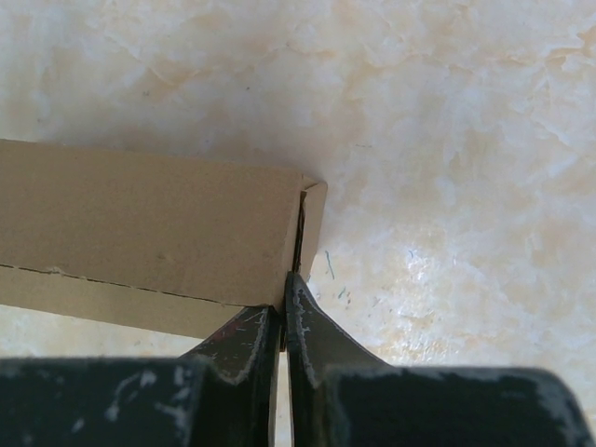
In camera coordinates, pixel <538, 162> has a depth of 12.2in.
The camera's distance to pixel <464, 241> comes out to 12.7in.
Depth-wise, of pixel <274, 83> and pixel <172, 194>, the nearer is pixel <172, 194>.
Seen from the camera, pixel <587, 320> lies at a depth of 12.5in.
Pixel <125, 334> sits 14.2in from the camera.
distance from pixel <279, 229> to pixel <172, 194> is roughly 1.9in
